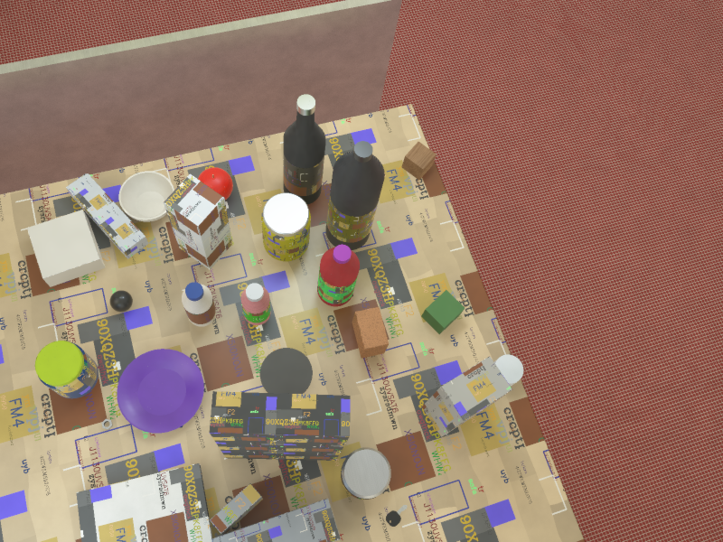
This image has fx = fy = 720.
What is the distance between the camera and the jar at (286, 227)?
1) 1.28 meters 2) 2.22 meters 3) 3.88 meters
Answer: 1
how much further is the spot at (675, 250) than the box at (370, 332) from the cam
1) 0.42 meters 2) 0.20 meters 3) 0.90 meters 4) 0.09 meters
Answer: 3
Find the depth of the block at (418, 160).
1) 0.79 meters 2) 2.66 meters 3) 4.88 meters 4) 1.45 meters
Answer: 4
I'm trying to figure out if the ball at (121, 301) or the spot at (619, 213) is closer to the camera. Which?
1) the spot at (619, 213) 2) the ball at (121, 301)
Answer: 2
